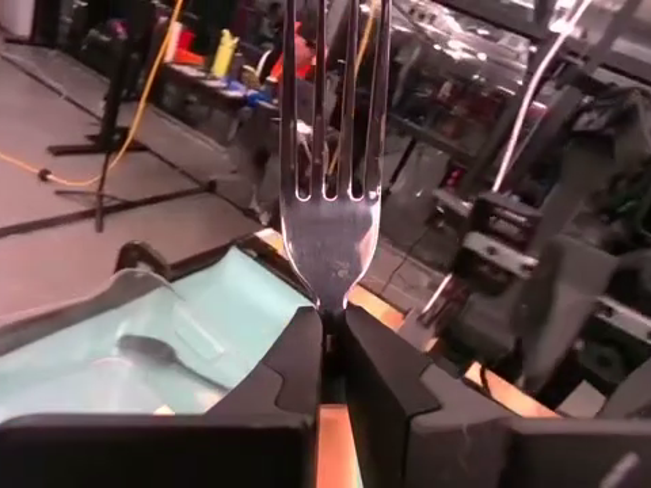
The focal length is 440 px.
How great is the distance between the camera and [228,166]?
3631 millimetres

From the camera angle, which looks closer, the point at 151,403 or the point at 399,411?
the point at 399,411

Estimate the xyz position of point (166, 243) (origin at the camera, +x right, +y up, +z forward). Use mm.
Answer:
(-876, 4, 2338)

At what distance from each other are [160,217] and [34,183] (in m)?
0.698

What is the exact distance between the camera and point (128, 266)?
57.7 cm

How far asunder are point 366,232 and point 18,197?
8.439ft

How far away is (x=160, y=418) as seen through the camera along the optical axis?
35 millimetres

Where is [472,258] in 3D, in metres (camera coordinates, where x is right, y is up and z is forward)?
(0.089, -0.009, 0.278)

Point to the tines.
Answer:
[347, 98]

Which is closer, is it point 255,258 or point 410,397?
point 410,397

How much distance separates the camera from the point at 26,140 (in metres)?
2.647

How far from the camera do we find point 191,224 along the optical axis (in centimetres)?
262.6

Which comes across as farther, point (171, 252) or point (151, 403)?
point (171, 252)

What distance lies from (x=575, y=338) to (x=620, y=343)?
0.030m

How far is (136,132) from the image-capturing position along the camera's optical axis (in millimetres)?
3431

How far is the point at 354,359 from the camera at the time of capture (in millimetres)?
86

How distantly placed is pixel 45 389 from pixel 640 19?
158.34 inches

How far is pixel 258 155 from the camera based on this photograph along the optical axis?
2804 millimetres
